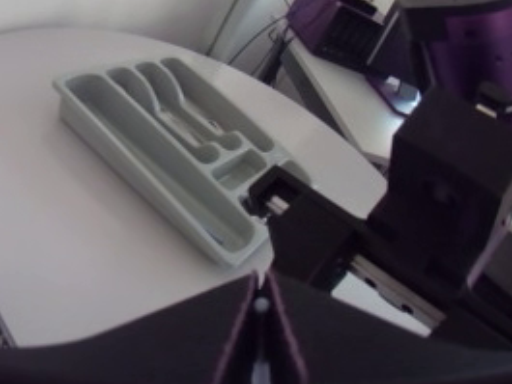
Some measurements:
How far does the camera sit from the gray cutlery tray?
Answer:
about 66.5 centimeters
